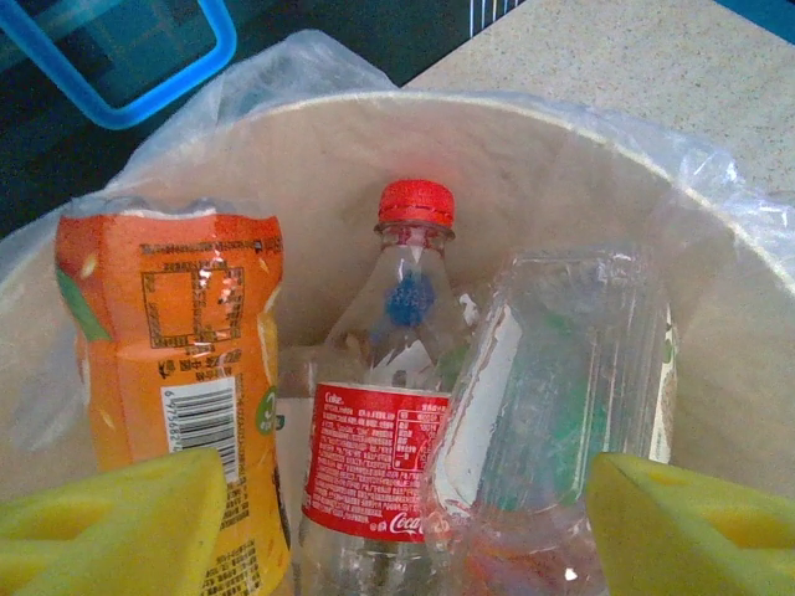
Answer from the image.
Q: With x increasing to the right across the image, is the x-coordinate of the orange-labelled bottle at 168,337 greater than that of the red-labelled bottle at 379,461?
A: no
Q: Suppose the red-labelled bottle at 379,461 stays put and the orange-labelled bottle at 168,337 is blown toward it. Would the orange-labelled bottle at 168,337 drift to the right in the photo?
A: yes
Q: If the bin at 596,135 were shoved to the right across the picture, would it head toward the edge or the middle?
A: the edge
